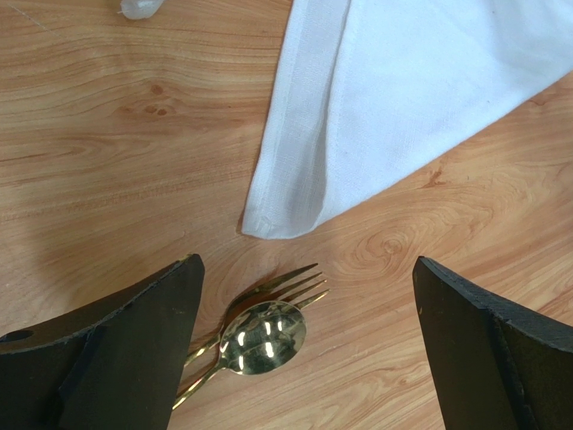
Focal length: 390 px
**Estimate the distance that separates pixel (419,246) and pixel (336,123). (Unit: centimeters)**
about 11 cm

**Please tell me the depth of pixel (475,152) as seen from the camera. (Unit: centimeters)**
about 30 cm

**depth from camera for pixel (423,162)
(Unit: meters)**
about 0.27 m

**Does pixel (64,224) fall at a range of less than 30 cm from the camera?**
yep

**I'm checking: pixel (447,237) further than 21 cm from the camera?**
yep

